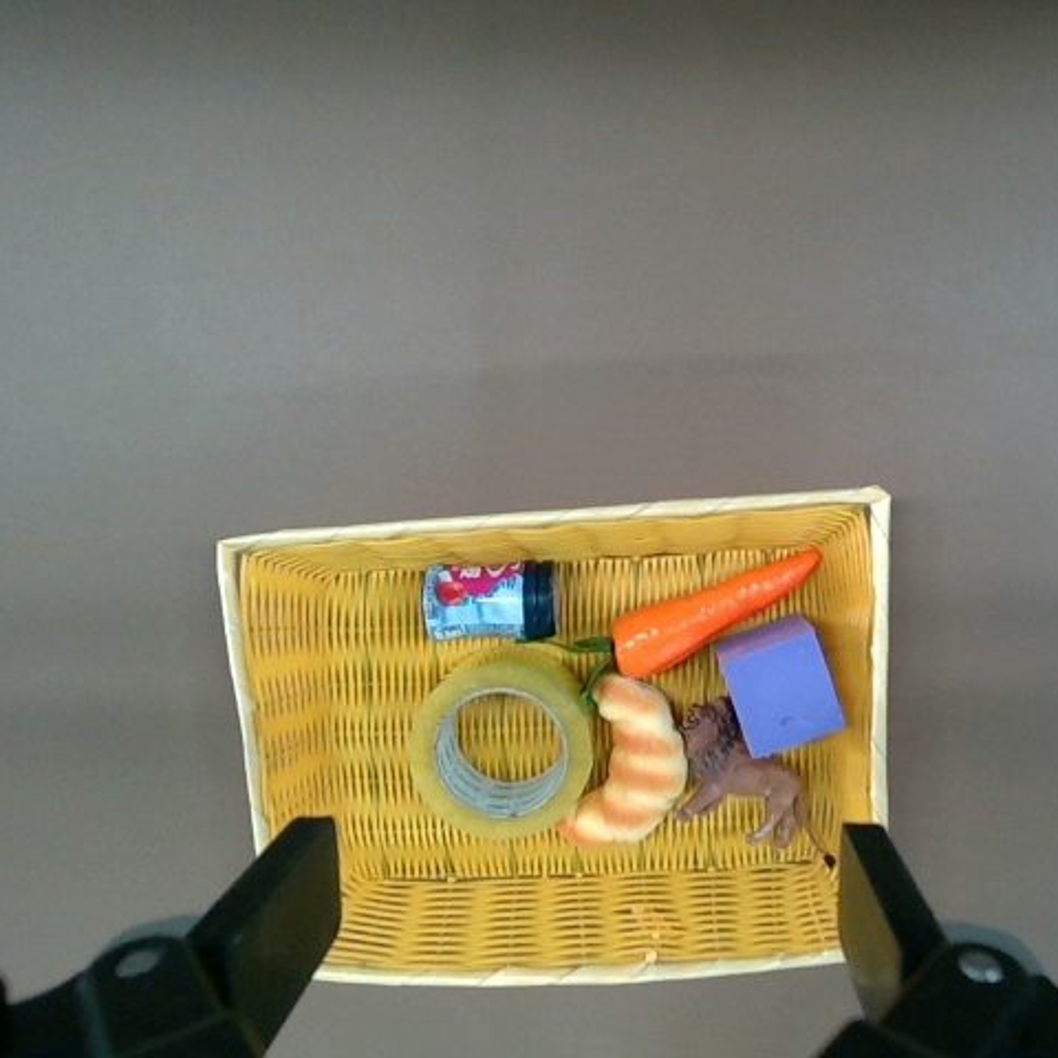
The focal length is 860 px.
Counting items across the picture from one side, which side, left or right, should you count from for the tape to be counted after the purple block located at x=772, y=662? right
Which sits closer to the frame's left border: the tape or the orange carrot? the tape
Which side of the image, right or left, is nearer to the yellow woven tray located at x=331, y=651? left
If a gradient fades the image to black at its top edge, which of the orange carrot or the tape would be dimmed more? the orange carrot
